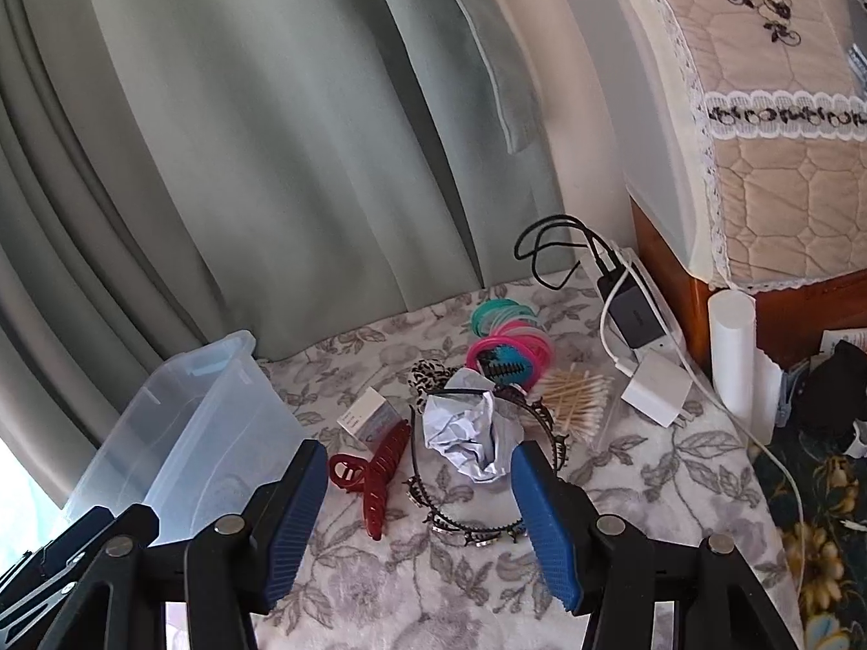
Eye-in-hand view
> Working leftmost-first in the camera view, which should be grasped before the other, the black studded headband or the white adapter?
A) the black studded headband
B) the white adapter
A)
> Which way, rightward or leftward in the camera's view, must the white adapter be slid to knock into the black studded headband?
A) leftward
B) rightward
A)
